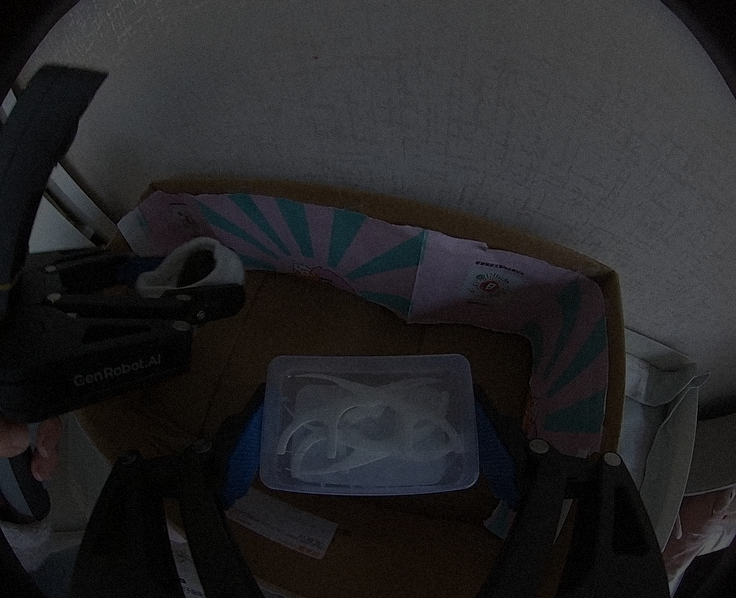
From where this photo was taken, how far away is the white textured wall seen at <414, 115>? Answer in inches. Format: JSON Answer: {"value_in": 4.0}
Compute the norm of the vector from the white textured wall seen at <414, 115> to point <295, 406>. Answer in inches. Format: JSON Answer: {"value_in": 5.1}
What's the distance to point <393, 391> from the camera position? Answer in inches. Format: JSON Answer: {"value_in": 3.9}
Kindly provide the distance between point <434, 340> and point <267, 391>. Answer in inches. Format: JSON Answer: {"value_in": 5.8}
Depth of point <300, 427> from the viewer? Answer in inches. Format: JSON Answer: {"value_in": 3.7}
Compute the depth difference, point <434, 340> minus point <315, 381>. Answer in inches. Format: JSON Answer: {"value_in": 4.6}
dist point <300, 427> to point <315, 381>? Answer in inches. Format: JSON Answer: {"value_in": 0.7}
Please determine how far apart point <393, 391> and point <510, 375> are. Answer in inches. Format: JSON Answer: {"value_in": 6.1}
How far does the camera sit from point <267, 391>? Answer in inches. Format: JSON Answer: {"value_in": 3.9}
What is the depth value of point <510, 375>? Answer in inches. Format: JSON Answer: {"value_in": 8.3}
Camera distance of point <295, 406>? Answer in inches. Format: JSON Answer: {"value_in": 3.8}
